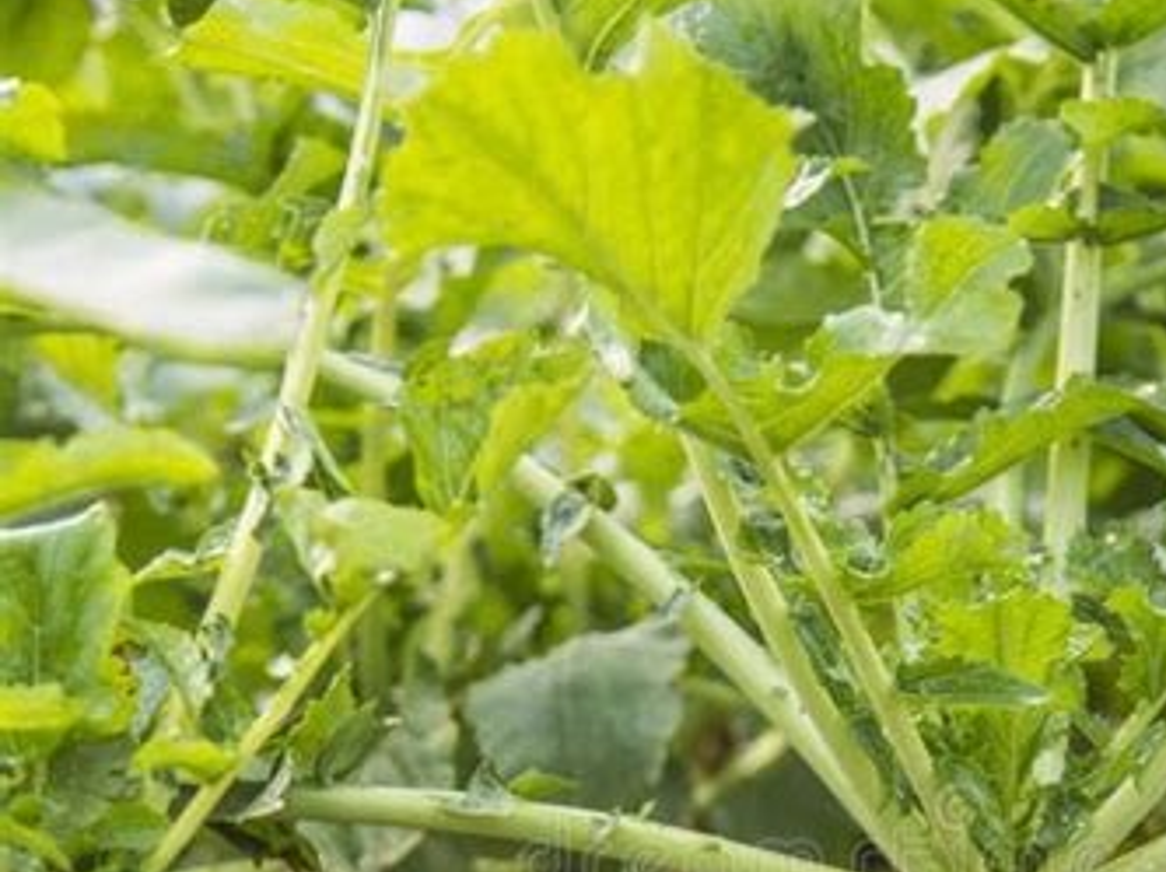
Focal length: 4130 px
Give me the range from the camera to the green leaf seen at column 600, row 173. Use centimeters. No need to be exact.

90cm

